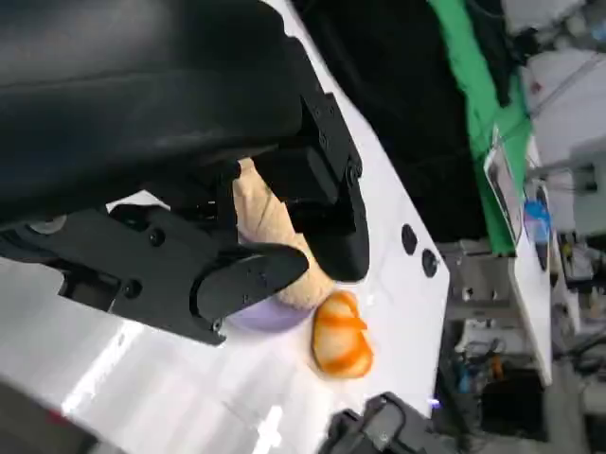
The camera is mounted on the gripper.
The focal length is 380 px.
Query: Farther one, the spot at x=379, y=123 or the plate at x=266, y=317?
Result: spot at x=379, y=123
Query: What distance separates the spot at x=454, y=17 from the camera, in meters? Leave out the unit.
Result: 0.813
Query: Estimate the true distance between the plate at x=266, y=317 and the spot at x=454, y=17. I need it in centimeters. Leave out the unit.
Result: 79.6
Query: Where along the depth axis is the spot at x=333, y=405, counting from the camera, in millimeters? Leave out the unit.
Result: 447
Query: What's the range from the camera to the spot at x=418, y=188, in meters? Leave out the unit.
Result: 0.985
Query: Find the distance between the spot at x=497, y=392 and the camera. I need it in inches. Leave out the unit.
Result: 90.0
